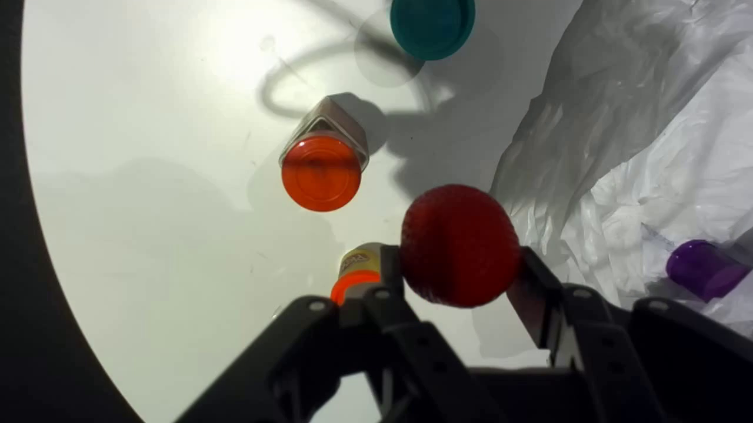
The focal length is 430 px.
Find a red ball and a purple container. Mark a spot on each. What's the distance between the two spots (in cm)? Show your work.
Red ball: pixel (459, 234), depth ≈ 15.2 cm
Purple container: pixel (703, 270), depth ≈ 36.6 cm
Gap across the image ≈ 25.0 cm
Depth gap = 36.6 − 15.2 = 21.4 cm
Distance = √(gap across the image² + depth gap²) = √(25.0² + 21.4²) = 32.9 cm
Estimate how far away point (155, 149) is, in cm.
32.8
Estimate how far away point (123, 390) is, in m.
0.418
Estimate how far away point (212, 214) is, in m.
0.352
